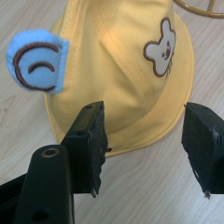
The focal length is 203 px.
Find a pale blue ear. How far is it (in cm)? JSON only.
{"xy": [36, 60], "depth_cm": 13.0}
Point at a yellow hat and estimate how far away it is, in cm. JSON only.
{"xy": [124, 70], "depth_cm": 16.3}
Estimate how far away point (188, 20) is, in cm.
26.9
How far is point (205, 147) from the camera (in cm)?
8.1
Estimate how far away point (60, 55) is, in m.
0.140
